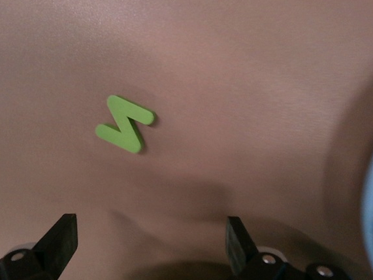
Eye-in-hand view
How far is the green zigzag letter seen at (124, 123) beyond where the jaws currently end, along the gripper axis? 1.4 cm.
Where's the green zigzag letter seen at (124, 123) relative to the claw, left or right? Left.
